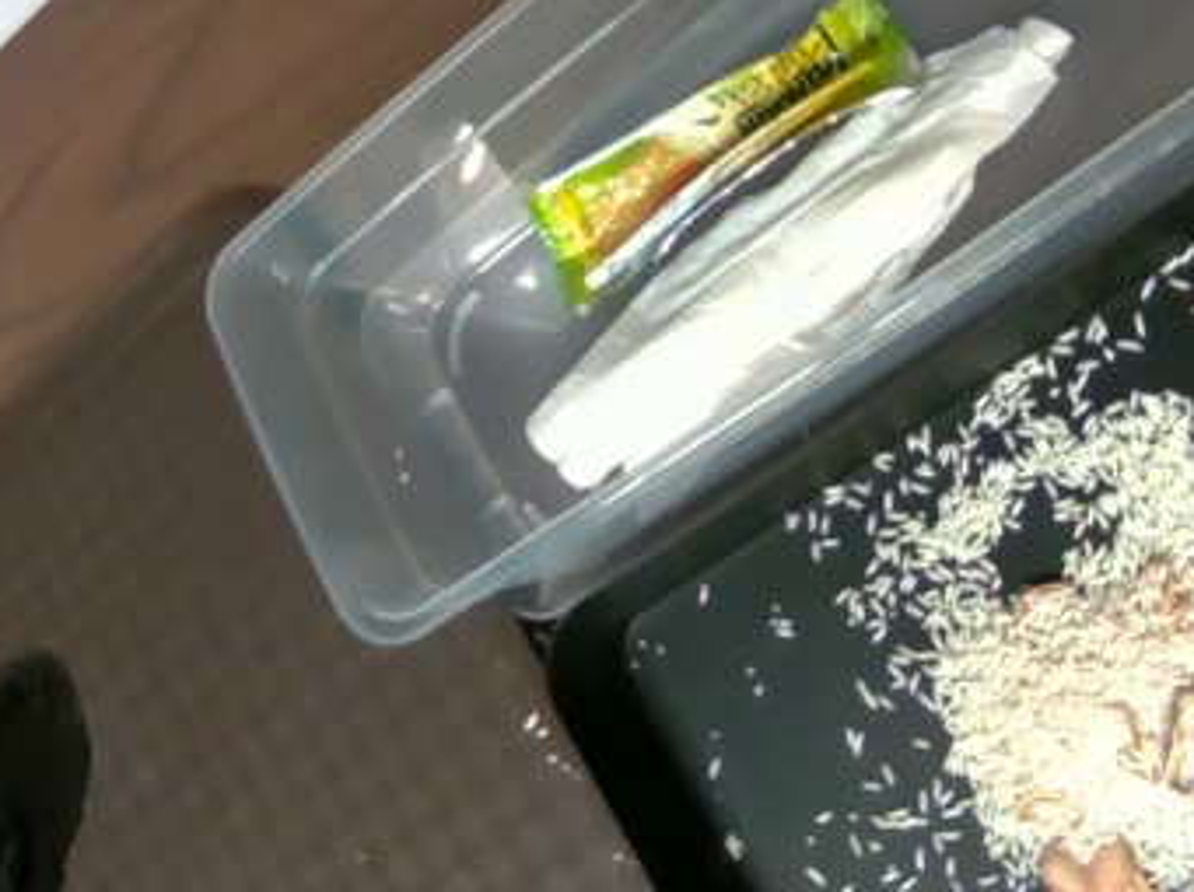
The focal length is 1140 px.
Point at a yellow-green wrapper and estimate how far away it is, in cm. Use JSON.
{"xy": [607, 204], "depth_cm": 37.7}
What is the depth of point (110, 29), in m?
0.502
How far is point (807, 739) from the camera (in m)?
0.357
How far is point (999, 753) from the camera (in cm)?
33.3
